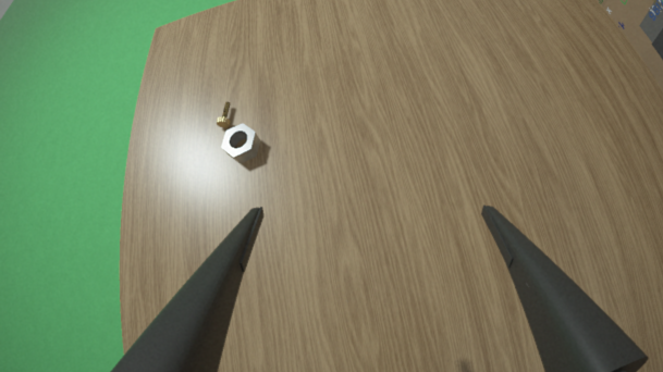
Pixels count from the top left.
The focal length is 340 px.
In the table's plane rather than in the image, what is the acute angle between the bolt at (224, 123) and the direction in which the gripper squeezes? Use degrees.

89°.

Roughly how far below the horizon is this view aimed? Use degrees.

67°.

